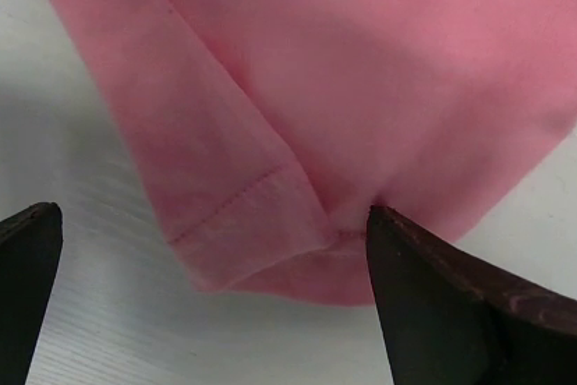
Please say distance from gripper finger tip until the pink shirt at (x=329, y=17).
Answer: About 0.061 m from the pink shirt at (x=329, y=17).
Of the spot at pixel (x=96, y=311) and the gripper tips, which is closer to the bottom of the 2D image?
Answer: The spot at pixel (x=96, y=311) is nearer the bottom of the 2D image than the gripper tips.
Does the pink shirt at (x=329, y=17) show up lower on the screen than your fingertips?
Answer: No.
